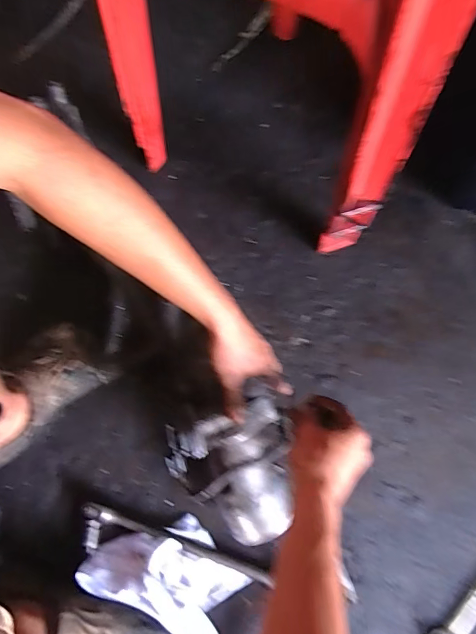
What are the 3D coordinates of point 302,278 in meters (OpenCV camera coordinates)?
(0.110, -0.065, 0.681)

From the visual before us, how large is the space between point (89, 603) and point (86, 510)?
0.106m

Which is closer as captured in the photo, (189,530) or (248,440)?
(248,440)

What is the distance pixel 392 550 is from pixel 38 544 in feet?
1.583

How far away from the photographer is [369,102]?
381 millimetres

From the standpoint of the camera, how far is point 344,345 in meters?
0.641

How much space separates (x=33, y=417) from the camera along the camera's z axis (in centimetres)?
54.3

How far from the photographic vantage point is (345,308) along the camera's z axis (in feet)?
2.172

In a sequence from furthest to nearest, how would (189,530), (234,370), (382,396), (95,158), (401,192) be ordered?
(401,192) > (382,396) > (189,530) > (234,370) > (95,158)

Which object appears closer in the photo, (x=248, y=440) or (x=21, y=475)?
(x=248, y=440)

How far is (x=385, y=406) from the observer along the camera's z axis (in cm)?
61.7

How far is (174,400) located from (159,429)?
137 millimetres

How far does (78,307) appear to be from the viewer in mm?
696

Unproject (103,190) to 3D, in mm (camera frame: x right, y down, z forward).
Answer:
(-102, -96, 303)

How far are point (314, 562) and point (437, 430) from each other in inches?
15.81

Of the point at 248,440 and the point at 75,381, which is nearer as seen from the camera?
the point at 248,440

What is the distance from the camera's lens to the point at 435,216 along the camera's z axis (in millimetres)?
699

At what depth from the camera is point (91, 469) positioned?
58.4 cm

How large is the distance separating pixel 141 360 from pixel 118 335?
0.159ft

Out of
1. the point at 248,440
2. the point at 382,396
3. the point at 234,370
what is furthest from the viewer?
the point at 382,396

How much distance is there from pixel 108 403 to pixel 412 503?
0.464 metres

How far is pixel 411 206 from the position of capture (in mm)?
702

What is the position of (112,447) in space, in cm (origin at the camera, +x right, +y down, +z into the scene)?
(-18.6, 19.4, 59.2)
